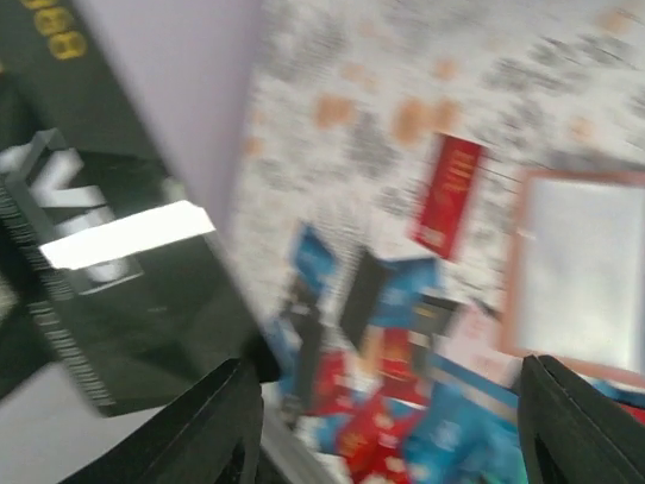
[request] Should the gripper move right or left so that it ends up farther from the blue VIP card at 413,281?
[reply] left
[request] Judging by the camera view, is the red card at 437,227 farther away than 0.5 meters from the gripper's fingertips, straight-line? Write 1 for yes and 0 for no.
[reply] 0
